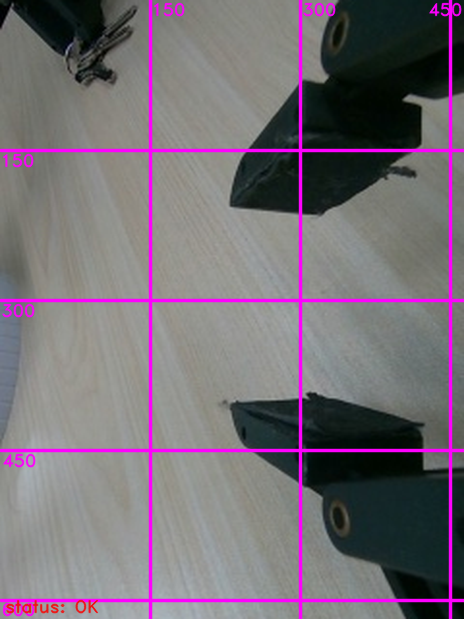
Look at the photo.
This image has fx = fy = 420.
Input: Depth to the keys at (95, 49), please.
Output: 11.0 inches.
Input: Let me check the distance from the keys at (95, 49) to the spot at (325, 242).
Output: 9.4 inches.
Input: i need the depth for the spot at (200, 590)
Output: 5.2 inches.
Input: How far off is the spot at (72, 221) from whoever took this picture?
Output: 10.1 inches.
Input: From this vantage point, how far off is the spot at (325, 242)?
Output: 5.2 inches.
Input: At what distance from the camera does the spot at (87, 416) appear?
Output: 7.8 inches.
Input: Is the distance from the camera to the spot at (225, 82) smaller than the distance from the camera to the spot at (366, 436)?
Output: No.
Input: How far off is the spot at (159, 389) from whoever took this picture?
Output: 6.6 inches.
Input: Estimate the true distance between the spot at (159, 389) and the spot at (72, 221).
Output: 5.5 inches.
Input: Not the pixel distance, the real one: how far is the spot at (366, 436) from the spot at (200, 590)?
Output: 4.0 inches.
